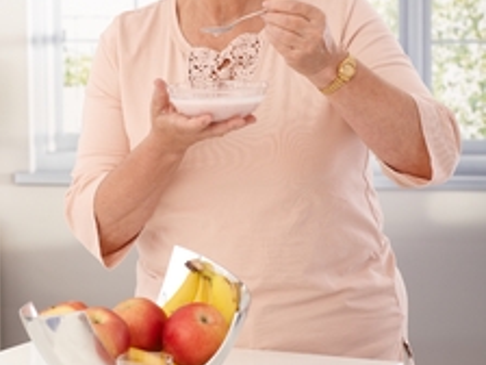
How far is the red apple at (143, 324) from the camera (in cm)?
237.0
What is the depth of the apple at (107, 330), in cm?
232.2
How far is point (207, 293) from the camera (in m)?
2.451
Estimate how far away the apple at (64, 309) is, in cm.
233.0
